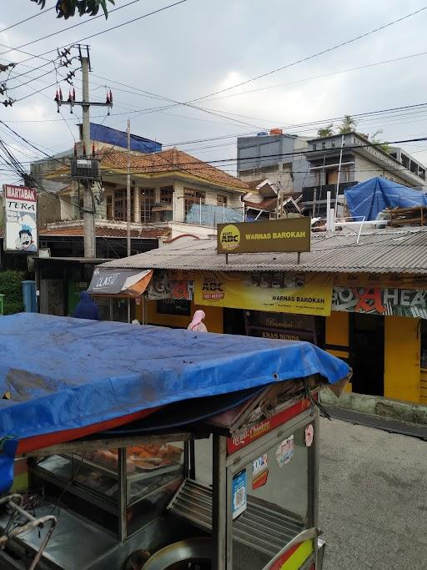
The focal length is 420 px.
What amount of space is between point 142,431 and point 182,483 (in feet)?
5.62

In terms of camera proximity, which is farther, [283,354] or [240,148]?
[240,148]

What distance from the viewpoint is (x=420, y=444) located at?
663cm

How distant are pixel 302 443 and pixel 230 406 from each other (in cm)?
117

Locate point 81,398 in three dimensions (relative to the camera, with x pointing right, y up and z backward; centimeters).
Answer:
(-54, -47, -171)

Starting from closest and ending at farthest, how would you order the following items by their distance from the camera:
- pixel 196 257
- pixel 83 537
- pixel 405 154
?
pixel 83 537
pixel 196 257
pixel 405 154

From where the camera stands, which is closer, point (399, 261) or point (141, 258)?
point (399, 261)

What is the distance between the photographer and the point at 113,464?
314 centimetres

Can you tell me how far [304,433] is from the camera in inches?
118

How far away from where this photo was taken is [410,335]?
8.10 m

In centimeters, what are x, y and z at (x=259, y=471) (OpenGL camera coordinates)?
(29, -119, -266)

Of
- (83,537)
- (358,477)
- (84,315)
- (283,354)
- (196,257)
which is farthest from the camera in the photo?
(196,257)

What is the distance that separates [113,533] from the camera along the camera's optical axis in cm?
295

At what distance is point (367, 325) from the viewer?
10.1 m

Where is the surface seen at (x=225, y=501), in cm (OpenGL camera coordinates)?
(7, -118, -227)

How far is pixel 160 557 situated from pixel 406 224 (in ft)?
39.2

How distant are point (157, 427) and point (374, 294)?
6.67m

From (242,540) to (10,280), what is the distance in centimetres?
1716

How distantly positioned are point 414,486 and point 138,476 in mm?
3960

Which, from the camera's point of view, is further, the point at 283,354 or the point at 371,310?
the point at 371,310

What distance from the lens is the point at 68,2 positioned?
3.01 meters

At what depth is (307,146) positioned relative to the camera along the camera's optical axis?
32125mm

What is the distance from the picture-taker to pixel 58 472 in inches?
137
